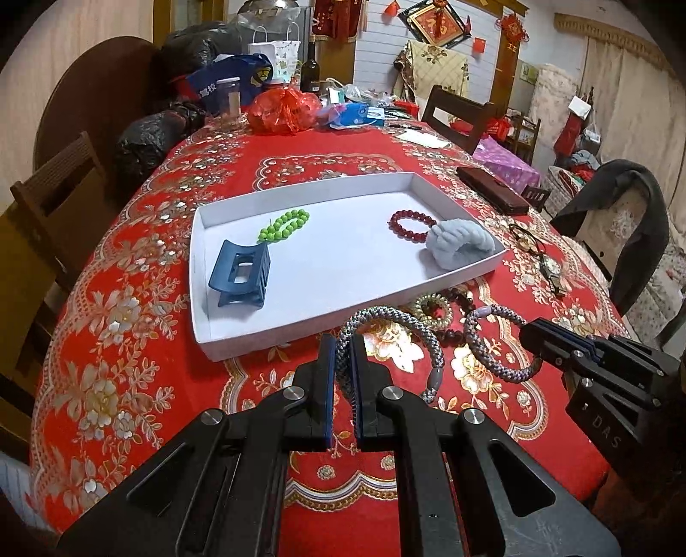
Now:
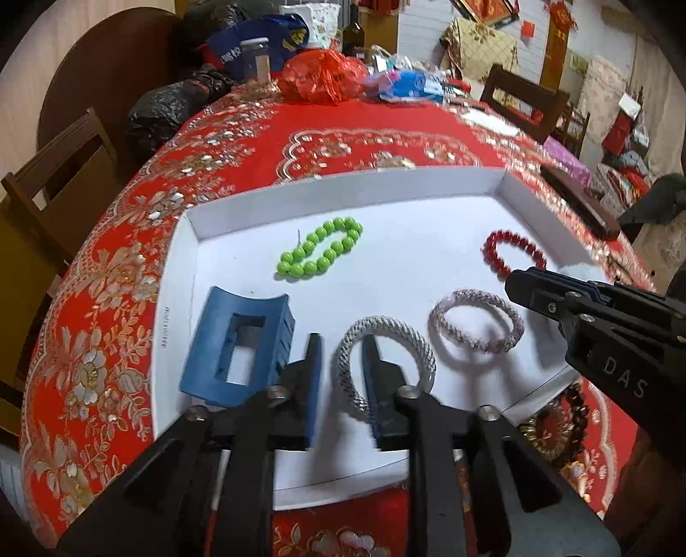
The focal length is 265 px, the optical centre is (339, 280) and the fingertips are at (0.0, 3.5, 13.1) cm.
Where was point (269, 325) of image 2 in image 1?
[256, 259]
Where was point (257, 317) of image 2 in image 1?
[249, 254]
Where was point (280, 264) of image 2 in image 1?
[260, 234]
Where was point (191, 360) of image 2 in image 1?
[214, 273]
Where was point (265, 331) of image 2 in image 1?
[254, 262]
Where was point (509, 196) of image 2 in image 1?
[416, 190]
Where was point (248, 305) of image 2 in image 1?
[244, 250]
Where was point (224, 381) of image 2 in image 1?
[233, 284]
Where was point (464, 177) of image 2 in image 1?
[380, 180]
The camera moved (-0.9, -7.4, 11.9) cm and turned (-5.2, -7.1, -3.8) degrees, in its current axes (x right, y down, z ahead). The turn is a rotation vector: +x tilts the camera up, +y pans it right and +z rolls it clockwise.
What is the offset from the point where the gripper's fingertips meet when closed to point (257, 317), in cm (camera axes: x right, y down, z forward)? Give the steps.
In image 1: (249, 254)
Lens distortion: small
Corrected for the turn = (249, 254) rotated by (5.2, 7.1, 3.8) degrees = (286, 226)
Parallax in y = 226 - 317 = -91 px
Pixels from centre = 226 - 280 = -54 px
Depth = (focal length * move down - pixels from centre * move ahead) / parallax = (265 * (-7.4) - (-54) * 11.9) / (-91) = (-1961 - (-642.6)) / (-91) = -1318.4 / (-91) = 14.5 cm
Right of the camera: about -4.7 cm
Down from the camera: about 2.1 cm
Offset = (right, down, depth) - fingertips = (-4.7, 2.1, 14.5) - (0.0, 3.5, 13.1) = (-4.7, -1.4, 1.4) cm
Between the fingers? no
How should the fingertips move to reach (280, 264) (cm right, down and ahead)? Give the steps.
In image 1: (260, 234)
Lens distortion: small
Corrected for the turn = (260, 234) rotated by (5.2, 7.1, 3.8) degrees = (297, 206)
Parallax in y = 206 - 264 = -58 px
Pixels from centre = 206 - 280 = -74 px
Depth = (focal length * move down - pixels from centre * move ahead) / parallax = (265 * (-7.4) - (-74) * 11.9) / (-58) = (-1961 - (-880.6)) / (-58) = -1080.4 / (-58) = 18.6 cm
Right of the camera = (x - centre x) * depth / focal length = (280 - 339) * 18.6 / 265 = -4.1 cm
Down from the camera = (y - centre y) * depth / focal length = (264 - 280) * 18.6 / 265 = -1.1 cm
Offset = (right, down, depth) - fingertips = (-4.1, -1.1, 18.6) - (0.0, 3.5, 13.1) = (-4.1, -4.6, 5.5) cm
Between the fingers? no
